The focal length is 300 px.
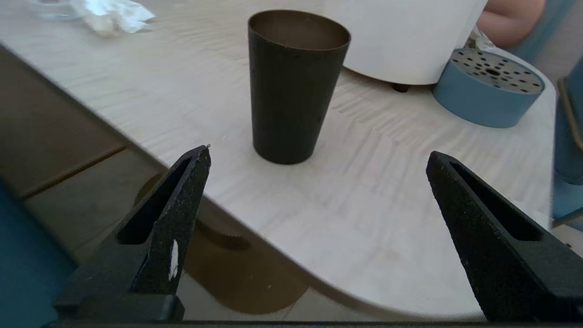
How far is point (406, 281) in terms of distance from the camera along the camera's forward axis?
22.2 centimetres

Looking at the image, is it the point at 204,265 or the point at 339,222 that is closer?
the point at 339,222

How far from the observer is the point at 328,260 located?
22.7 centimetres

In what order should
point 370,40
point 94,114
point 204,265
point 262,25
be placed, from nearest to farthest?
point 262,25 < point 94,114 < point 370,40 < point 204,265

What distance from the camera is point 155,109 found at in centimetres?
33.7

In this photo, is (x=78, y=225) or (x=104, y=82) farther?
(x=78, y=225)

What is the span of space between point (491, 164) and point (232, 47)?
40.4 centimetres

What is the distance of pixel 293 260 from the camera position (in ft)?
0.735

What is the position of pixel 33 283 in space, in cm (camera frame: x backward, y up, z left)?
(-46.3, -18.2, 41.0)

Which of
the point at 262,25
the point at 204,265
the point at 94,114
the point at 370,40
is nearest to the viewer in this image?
the point at 262,25

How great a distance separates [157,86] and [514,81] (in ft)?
1.503

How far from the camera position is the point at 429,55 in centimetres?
39.2

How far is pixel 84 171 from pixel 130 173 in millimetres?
170

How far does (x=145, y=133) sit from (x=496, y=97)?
1.361 feet

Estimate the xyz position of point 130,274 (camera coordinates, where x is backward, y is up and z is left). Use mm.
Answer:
(-67, -24, 37)

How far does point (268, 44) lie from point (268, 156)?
4.62 inches

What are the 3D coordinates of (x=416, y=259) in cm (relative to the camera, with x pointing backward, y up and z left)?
(-23.7, -7.4, -10.0)

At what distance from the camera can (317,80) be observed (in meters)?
0.222

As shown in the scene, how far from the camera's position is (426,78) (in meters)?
0.414

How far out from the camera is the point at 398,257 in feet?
0.776

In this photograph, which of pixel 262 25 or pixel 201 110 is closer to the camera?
pixel 262 25

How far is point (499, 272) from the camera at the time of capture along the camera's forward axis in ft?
0.263

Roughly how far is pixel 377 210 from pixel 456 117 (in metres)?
0.228
